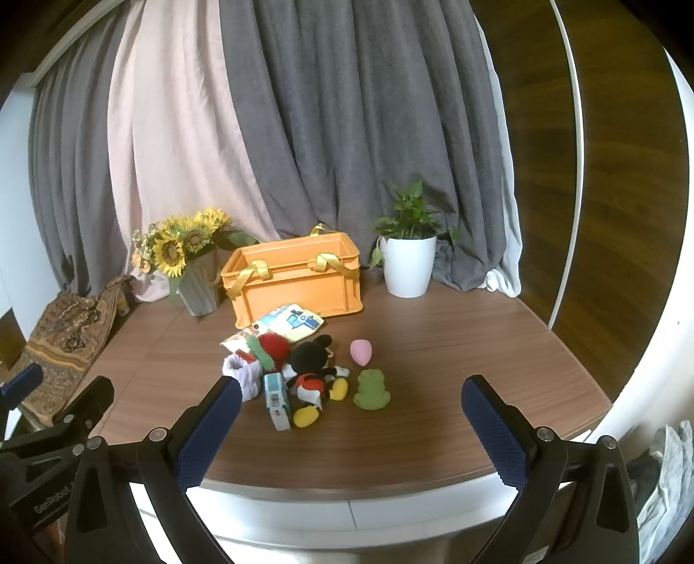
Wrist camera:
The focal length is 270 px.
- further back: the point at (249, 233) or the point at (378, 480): the point at (249, 233)
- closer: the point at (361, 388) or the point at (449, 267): the point at (361, 388)
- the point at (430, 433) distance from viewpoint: 32 centimetres
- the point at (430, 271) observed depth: 63 centimetres
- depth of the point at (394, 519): 30 centimetres
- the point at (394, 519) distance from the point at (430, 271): 53 centimetres
